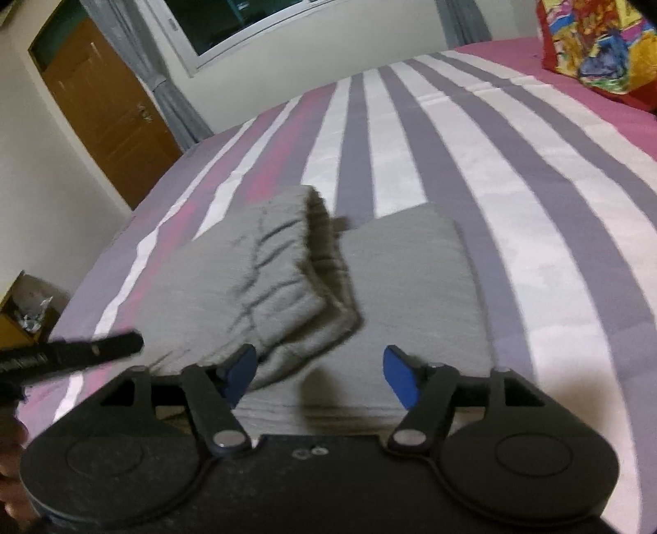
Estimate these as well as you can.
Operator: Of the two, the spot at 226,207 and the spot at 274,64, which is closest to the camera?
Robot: spot at 226,207
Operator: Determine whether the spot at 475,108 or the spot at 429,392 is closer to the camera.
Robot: spot at 429,392
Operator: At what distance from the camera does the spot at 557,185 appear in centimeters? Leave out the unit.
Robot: 21.2
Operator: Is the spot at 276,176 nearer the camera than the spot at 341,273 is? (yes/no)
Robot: no
